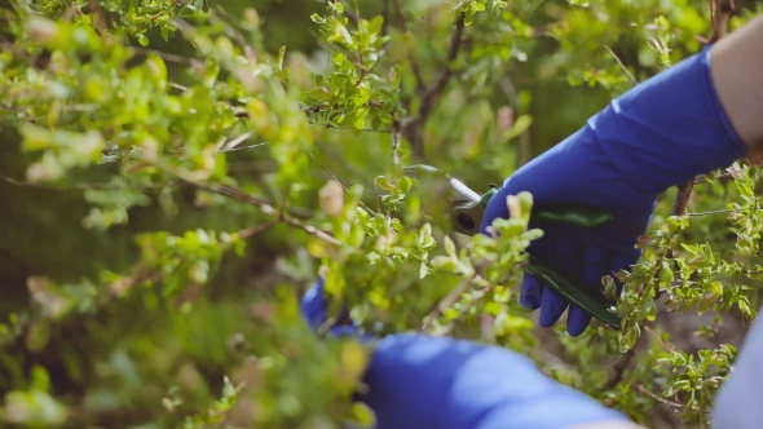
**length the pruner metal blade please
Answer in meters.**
0.066 m

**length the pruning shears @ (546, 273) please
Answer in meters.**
0.183 m

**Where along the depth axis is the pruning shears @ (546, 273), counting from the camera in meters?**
0.721 m

